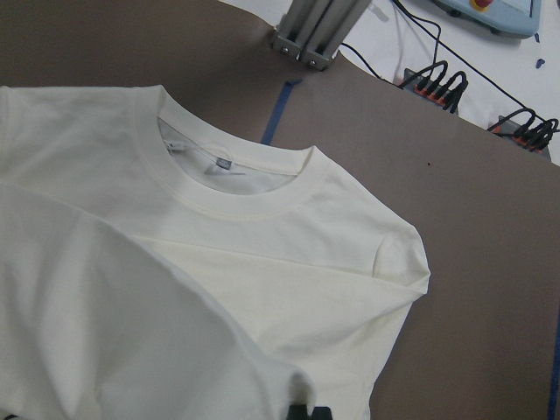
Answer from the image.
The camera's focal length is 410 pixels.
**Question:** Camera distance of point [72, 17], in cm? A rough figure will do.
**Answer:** 40 centimetres from the camera.

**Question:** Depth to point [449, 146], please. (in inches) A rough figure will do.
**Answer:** Estimated at 19 inches.

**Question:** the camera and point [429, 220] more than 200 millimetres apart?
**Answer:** yes

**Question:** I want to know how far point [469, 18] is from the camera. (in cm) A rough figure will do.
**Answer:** 69 centimetres or so.

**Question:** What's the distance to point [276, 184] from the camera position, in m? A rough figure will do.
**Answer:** Looks like 0.42 metres.

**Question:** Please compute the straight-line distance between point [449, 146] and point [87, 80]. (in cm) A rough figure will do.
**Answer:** The distance is about 41 centimetres.

